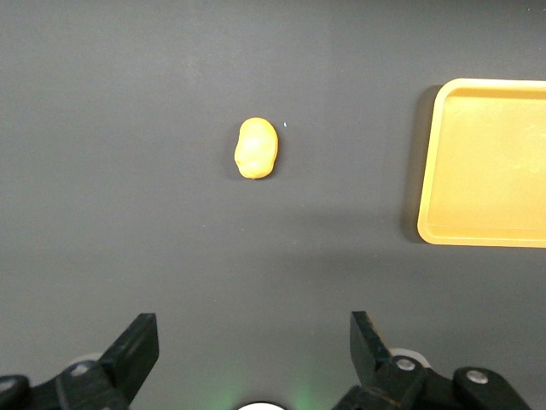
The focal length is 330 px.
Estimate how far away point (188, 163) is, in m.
0.552
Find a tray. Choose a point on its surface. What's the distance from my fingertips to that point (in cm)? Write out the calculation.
Where the fingertips would meet: pixel (254, 333), depth ~ 16.4 cm
Tray: pixel (484, 184), depth ~ 55.2 cm
Ahead = object depth - fingertip depth = 55.2 - 16.4 = 38.8 cm
Right of the fingertips ~ 36.1 cm
Down from the fingertips ~ -10.4 cm
Distance = sqrt(ahead**2 + right**2 + down**2) = sqrt(38.8**2 + 36.1**2 + (-10.4)**2) = 54.0 cm
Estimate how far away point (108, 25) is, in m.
0.500
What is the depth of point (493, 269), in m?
0.594
